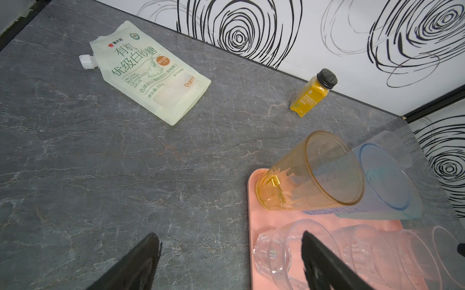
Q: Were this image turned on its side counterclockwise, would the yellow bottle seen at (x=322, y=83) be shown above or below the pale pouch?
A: Above.
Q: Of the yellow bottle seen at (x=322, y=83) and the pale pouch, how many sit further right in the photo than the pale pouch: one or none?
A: One.
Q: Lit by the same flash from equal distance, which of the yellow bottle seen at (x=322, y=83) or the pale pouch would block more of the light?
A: The pale pouch.
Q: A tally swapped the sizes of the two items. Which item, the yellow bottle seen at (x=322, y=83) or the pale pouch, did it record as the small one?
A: The pale pouch.
